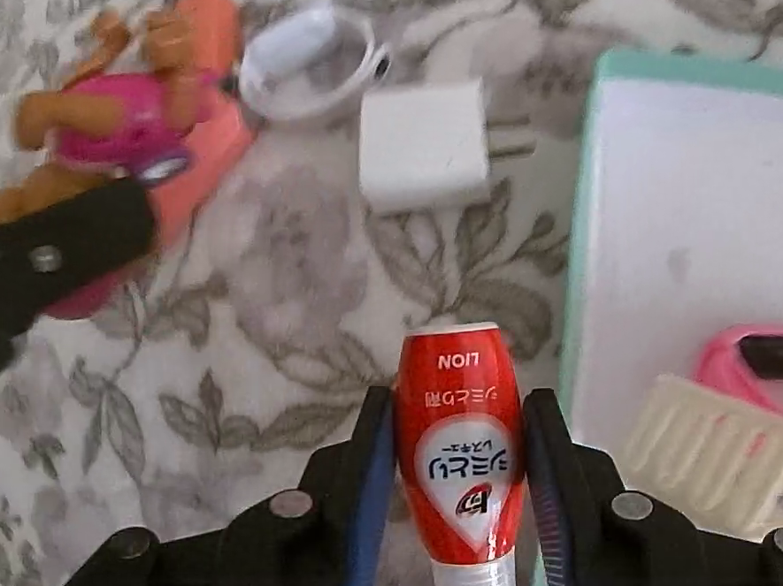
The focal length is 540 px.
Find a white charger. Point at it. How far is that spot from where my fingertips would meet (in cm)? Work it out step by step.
Where the fingertips would meet: at (458, 408), depth ≈ 12.9 cm
White charger: at (422, 133), depth ≈ 17.4 cm
Forward = object depth − fingertip depth = 17.4 − 12.9 = 4.5 cm
Right of the fingertips ≈ -1.1 cm
Down from the fingertips ≈ -7.8 cm
Total distance = √(forward² + right² + down²) = √(4.5² + (-1.1)² + (-7.8)²) = 9.1 cm
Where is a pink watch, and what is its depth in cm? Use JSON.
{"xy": [741, 356], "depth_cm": 14.1}
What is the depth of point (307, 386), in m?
0.180
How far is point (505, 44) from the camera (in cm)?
20.9
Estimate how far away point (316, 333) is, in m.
0.186
